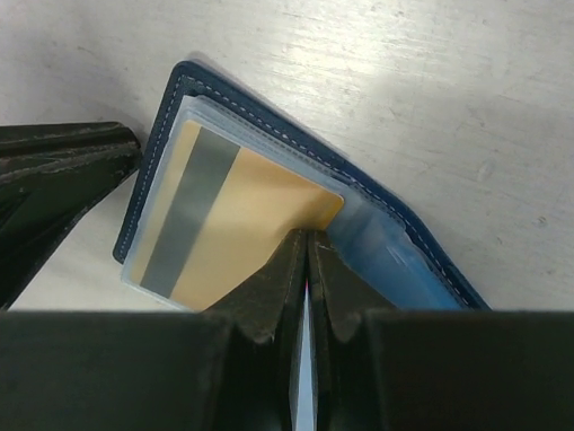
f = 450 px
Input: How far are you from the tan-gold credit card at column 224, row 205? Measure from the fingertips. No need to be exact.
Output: Close to 3 cm.
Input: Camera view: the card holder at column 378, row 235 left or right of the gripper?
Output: Right for the card holder at column 378, row 235.
